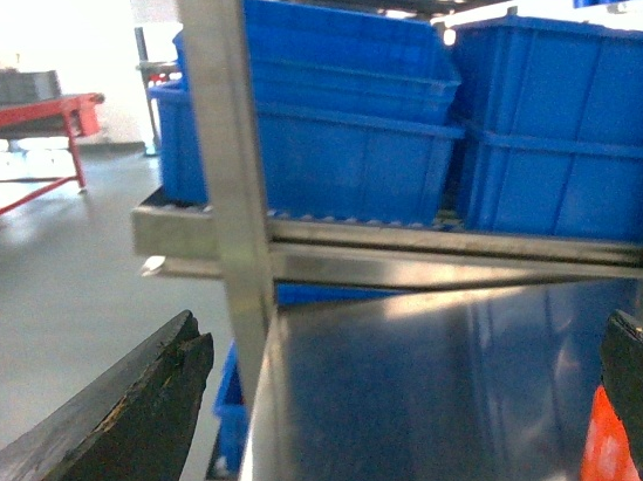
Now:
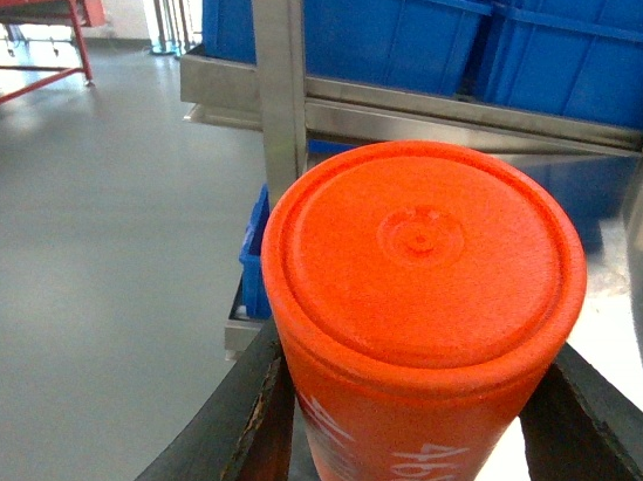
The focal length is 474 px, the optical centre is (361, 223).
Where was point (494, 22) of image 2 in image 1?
[469, 144]
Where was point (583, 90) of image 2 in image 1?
[573, 206]
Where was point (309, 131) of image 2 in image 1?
[277, 280]
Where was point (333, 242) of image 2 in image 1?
moved
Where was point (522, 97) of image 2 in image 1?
[508, 219]
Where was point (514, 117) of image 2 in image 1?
[501, 243]
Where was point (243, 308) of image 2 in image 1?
[222, 460]
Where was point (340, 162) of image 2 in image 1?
moved
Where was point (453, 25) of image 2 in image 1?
[426, 149]
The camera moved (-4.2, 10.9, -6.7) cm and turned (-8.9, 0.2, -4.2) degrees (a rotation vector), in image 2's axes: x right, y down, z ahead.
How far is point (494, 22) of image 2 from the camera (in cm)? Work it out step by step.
In image 1: (469, 144)
Lens distortion: small
Without the rotation = (469, 144) rotated by (8.9, -0.2, 4.2) degrees = (480, 74)
Shift in y = 74 - 22 = 52 px
Pixels from centre = 74 - 223 = -149 px
Depth = (focal length * move down - pixels from centre * move ahead) / shift = (474 * 10.9 - (-149) * (-6.7)) / 52 = (5166.6 - 998.3) / 52 = 4168.3 / 52 = 80.2 cm
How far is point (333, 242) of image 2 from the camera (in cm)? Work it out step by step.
In image 1: it moved, so can't triangulate
Estimated depth: about 7.0 cm
